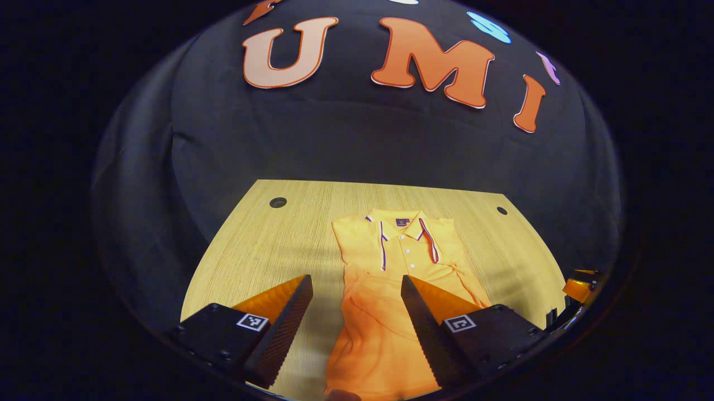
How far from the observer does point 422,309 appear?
0.091m

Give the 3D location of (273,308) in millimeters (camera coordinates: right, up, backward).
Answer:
(-51, -73, -84)

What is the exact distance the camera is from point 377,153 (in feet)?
1.867

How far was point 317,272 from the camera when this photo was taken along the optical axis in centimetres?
34.2

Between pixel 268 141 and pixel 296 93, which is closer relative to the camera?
pixel 296 93

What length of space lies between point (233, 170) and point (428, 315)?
0.734 meters

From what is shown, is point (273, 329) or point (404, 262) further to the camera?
point (404, 262)

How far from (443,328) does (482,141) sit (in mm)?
673

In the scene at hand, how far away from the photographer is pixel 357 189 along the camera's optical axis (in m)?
0.632

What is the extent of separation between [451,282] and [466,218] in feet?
0.973

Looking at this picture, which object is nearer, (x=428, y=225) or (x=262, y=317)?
(x=262, y=317)

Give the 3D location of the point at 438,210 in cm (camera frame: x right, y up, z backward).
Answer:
(27.4, -2.4, -55.2)

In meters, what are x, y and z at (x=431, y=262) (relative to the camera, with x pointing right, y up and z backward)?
(0.176, -0.154, -0.371)

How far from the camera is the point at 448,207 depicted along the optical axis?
22.63 inches

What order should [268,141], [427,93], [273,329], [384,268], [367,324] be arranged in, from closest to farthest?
1. [273,329]
2. [367,324]
3. [384,268]
4. [427,93]
5. [268,141]

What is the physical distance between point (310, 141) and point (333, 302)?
0.518 metres

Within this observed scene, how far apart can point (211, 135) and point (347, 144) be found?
497 millimetres

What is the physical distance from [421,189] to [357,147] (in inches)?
12.35

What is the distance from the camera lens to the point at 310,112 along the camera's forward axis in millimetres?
462

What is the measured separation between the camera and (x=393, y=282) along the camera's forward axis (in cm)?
32.3

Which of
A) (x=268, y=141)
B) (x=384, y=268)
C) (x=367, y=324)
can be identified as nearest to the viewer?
(x=367, y=324)

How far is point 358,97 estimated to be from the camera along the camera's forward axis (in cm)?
42.8

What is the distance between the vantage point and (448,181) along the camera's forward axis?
2.105ft
